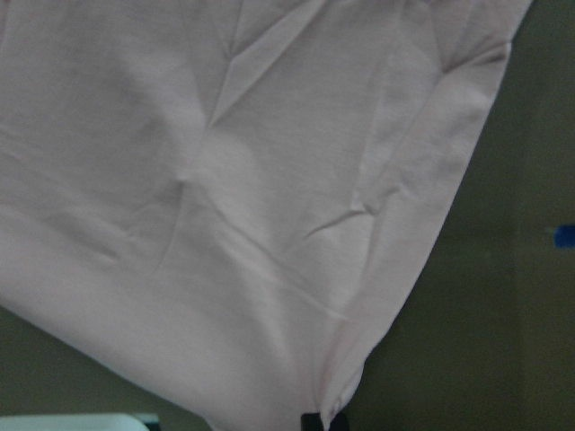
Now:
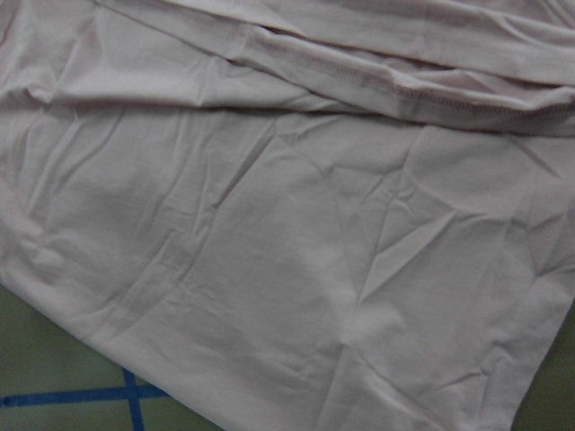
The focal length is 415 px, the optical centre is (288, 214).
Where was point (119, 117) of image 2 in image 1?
out of view
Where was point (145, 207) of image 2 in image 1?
out of view
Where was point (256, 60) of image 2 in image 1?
out of view
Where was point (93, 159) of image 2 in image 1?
out of view
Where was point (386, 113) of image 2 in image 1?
out of view
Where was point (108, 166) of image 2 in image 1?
out of view
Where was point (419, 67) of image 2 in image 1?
out of view
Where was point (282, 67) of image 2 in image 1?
out of view
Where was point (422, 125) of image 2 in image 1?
out of view
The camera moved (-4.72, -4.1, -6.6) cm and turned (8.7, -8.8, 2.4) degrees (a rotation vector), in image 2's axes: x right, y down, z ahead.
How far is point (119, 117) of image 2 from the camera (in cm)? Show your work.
Same point in image 1: out of view, so can't triangulate
Estimated depth ≈ 31.4 cm
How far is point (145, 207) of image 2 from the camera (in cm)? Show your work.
Same point in image 1: out of view, so can't triangulate
Estimated depth ≈ 30.9 cm
